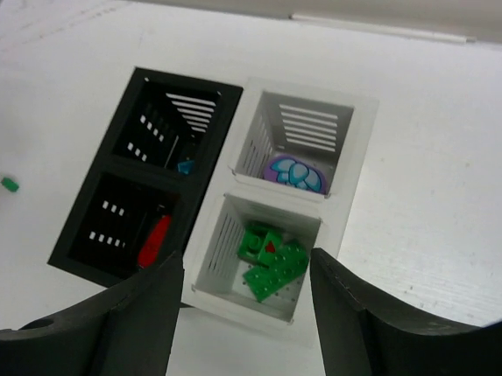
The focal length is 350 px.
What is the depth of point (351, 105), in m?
0.263
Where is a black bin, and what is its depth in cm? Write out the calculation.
Pixel: (130, 114)
Edges: (102, 285), (194, 78)
Span in pixels = sqrt((194 - 102)^2 + (285 - 78)^2) = 227 px
Real span ≈ 18.6 cm
Distance from the camera = focal length * real span / span in pixels = 350 * 18.6 / 227 = 28.7 cm
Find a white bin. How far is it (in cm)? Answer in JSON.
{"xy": [265, 191], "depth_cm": 25.7}
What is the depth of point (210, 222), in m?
0.259
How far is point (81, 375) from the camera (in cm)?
6.4
